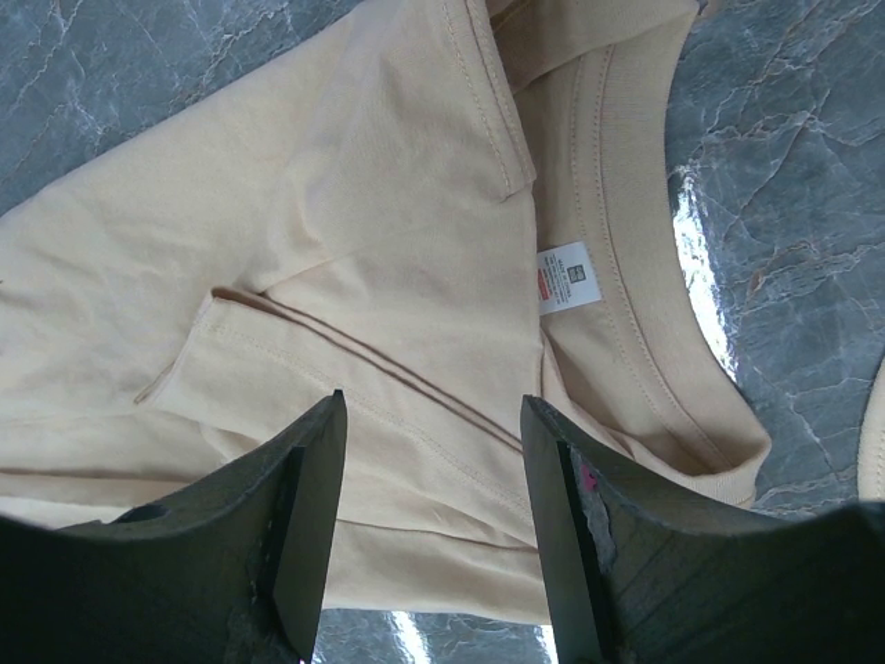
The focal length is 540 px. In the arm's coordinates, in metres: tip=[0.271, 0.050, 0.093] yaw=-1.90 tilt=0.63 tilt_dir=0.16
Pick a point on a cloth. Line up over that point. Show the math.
Cloth: at (329, 227)
Spot straight below the gripper: (491, 333)
Gap right in the image ≈ -0.056 m
Gap up in the image ≈ 0.041 m
Image right, in the arm's axes = (cos(yaw), sin(yaw)) = (cos(-1.90), sin(-1.90)) = (-0.323, -0.946)
Image up, in the arm's axes = (-sin(yaw), cos(yaw)) = (0.946, -0.323)
Move = gap right * image right + gap up * image up = -0.056 * (-0.323, -0.946) + 0.041 * (0.946, -0.323) = (0.057, 0.040) m
Target = tip + move = (0.271, 0.050) + (0.057, 0.040) = (0.328, 0.090) m
Length of the move = sqrt(0.057^2 + 0.040^2) = 0.070 m
Lined up before the move (within 0.02 m)? 0.070 >= 0.02, so no
